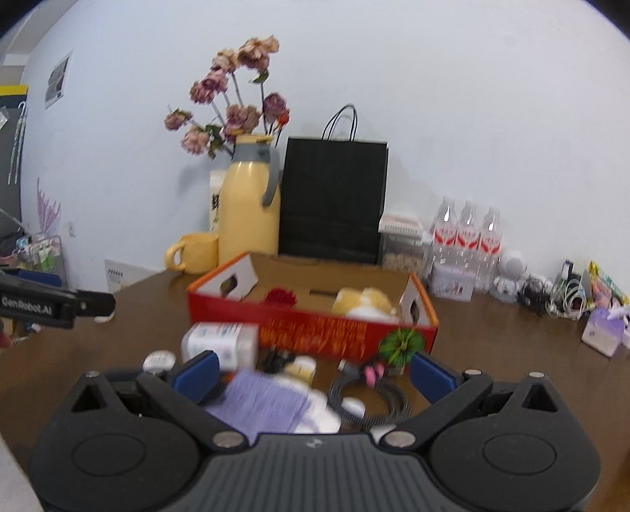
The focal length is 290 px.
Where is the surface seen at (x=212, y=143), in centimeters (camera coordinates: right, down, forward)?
(-26.3, -35.7, 65.6)

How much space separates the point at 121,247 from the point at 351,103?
111.4 centimetres

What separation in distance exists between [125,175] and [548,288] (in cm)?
153.9

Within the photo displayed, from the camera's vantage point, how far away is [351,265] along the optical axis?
55.2 cm

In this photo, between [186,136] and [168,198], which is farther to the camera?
[168,198]

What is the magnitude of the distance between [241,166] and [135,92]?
0.855m

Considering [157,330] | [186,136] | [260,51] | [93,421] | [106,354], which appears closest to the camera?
[93,421]

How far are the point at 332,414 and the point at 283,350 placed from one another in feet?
0.435

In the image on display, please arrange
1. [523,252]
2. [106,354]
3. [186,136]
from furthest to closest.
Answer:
[523,252]
[186,136]
[106,354]

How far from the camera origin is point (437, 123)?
0.634 m

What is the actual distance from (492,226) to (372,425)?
62.7 cm

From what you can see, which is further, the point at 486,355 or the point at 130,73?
the point at 130,73

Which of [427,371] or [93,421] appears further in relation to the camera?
[427,371]

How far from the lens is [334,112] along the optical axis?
0.704 metres

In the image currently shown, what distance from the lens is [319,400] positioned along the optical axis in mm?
279

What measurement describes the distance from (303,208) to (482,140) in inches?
20.08

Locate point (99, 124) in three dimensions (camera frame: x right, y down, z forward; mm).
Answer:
(-1034, -762, 955)

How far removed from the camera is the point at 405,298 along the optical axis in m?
0.531

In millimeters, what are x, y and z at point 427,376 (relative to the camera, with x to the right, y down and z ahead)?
(48, 39, 114)

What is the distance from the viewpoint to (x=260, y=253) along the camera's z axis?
0.575 metres

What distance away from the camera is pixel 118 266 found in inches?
44.86

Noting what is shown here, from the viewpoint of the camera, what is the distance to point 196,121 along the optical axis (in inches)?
32.59

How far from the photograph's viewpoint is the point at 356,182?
2.112ft
